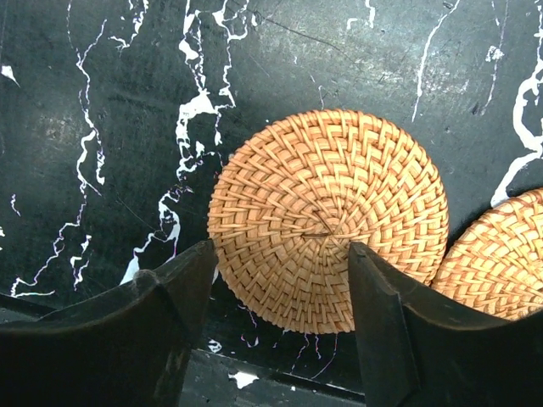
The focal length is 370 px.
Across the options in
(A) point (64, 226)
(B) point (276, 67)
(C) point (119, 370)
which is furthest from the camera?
(A) point (64, 226)

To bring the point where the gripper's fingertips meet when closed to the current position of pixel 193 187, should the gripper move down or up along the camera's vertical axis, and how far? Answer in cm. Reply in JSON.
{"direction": "up", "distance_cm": 2.6}

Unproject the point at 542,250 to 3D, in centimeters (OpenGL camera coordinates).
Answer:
(11.5, -2.0, -14.6)

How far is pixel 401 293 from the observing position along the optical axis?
0.289 feet

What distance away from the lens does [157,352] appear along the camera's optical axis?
88 mm

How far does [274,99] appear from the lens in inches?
5.69

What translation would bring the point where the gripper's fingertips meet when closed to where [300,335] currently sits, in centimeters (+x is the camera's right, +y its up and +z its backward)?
(1.1, -4.2, -2.1)

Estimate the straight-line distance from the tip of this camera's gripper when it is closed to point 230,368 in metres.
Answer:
0.07

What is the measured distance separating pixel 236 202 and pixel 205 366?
0.290 ft

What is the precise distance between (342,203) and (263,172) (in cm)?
3.3

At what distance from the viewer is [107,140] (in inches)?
6.02

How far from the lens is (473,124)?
141mm

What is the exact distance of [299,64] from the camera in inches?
5.53

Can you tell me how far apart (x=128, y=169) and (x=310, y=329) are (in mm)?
101

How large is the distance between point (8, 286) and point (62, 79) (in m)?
0.10

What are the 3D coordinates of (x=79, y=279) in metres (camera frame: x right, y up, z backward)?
(-0.086, -0.034, -0.170)

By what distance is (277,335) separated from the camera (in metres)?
0.17

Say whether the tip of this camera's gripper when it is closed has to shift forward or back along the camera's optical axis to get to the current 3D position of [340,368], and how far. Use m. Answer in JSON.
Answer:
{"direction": "forward", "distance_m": 0.025}

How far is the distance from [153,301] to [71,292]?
0.345 feet

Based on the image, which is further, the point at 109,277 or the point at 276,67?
the point at 109,277

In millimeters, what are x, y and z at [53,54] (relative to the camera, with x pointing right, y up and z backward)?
(-83, 57, -146)

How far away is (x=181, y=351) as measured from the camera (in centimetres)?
10.7

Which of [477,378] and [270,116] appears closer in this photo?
[477,378]

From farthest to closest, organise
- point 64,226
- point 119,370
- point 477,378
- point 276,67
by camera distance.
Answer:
point 64,226, point 276,67, point 119,370, point 477,378

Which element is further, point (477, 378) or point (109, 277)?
point (109, 277)

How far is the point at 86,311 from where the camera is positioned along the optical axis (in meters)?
0.08

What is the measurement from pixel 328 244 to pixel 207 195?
0.05m
